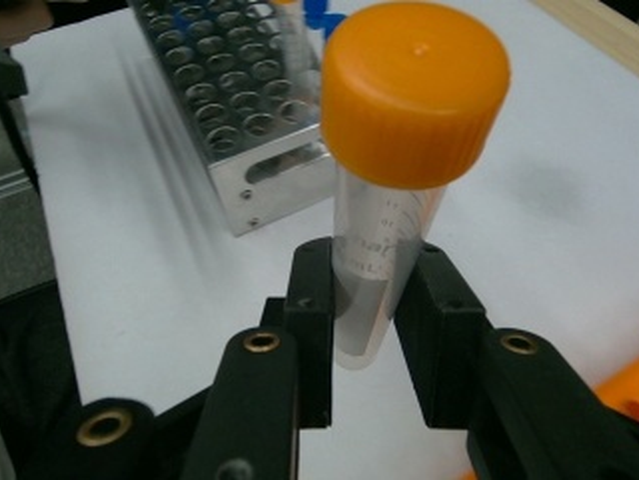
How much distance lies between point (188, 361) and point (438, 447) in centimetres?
15.2

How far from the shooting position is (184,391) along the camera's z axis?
0.253m

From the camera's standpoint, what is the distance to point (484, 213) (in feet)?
1.021

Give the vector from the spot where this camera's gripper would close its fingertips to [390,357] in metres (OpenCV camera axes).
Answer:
(0.033, 0.061, 0.146)

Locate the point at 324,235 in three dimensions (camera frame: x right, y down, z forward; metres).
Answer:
(0.003, -0.003, 0.307)

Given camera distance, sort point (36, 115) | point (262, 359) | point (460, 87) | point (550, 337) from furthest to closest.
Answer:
point (36, 115) → point (550, 337) → point (262, 359) → point (460, 87)

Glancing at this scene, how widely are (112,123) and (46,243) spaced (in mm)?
934

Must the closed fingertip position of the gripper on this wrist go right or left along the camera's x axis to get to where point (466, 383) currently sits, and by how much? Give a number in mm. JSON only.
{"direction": "right", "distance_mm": 17}

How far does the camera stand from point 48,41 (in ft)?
1.458

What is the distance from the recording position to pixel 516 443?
0.055m

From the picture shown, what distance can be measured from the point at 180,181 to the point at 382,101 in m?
0.319

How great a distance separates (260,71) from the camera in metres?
0.291

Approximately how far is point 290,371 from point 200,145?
21.8cm

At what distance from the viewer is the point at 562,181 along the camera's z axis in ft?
1.063

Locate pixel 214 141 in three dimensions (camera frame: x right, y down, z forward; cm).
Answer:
(-6.3, -5.9, 25.9)

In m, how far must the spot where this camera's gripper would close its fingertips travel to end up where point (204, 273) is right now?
0.203

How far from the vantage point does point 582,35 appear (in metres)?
0.450

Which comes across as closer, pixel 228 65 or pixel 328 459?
pixel 328 459

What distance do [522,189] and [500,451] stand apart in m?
0.292

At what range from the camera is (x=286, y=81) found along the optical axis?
0.933 feet

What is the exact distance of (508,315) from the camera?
0.269m

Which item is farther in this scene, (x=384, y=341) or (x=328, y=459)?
(x=384, y=341)

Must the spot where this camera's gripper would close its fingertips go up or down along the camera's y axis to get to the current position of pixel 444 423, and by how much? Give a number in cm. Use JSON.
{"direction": "down", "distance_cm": 2.5}

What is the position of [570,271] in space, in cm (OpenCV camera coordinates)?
(16.5, 2.0, 28.3)

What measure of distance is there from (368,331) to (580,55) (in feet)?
1.402

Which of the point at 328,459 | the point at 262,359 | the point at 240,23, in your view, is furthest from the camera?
the point at 240,23

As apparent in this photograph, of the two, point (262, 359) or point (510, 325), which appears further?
point (510, 325)
